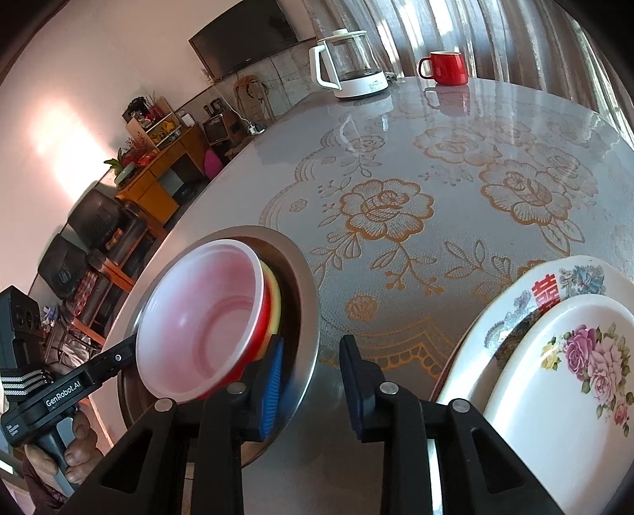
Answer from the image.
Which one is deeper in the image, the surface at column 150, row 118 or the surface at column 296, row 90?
Looks like the surface at column 150, row 118.

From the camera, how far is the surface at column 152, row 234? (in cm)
Roughly 230.3 cm.

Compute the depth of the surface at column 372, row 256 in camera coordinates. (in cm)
Depth: 18.3 cm.

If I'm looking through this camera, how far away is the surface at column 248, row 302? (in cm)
The depth is 16.3 cm.

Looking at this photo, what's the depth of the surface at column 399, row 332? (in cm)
I'd estimate 14.3 cm.

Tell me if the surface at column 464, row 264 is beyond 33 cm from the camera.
no

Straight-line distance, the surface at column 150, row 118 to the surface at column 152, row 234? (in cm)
Somewhere around 151.0 cm.

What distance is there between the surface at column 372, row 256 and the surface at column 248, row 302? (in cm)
Around 9.8 cm, point to point.

